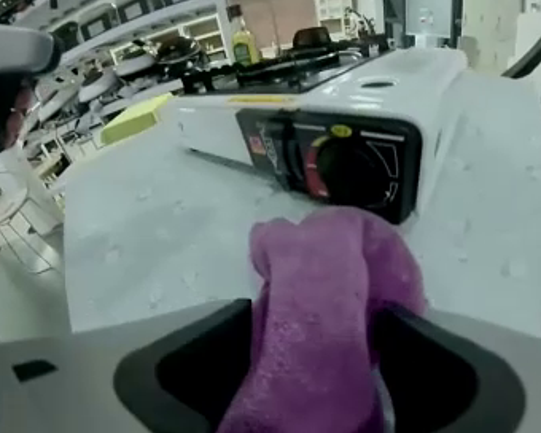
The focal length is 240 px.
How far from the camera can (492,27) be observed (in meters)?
1.46

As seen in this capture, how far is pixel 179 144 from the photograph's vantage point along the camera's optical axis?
38.8 centimetres

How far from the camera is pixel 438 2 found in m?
2.54

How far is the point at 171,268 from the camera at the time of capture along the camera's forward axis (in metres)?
0.17

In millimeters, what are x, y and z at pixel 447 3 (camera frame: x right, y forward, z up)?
(2824, 2365, 3512)

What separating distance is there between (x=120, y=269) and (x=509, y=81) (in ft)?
2.17

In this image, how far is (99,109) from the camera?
133.7 centimetres

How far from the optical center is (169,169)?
314 millimetres

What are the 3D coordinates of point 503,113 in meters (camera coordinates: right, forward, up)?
(0.297, 0.202, 0.127)

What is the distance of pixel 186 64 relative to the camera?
4.361ft

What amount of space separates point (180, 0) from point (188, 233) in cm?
169.2

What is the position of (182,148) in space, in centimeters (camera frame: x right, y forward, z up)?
(-14.1, 36.6, 10.3)

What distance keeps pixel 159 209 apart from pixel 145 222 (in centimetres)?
1.9

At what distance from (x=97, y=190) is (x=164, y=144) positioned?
0.14 m

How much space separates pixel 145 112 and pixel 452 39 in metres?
4.69

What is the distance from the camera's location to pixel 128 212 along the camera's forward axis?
0.840ft

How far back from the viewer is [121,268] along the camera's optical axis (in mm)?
188

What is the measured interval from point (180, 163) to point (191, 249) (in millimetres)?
181
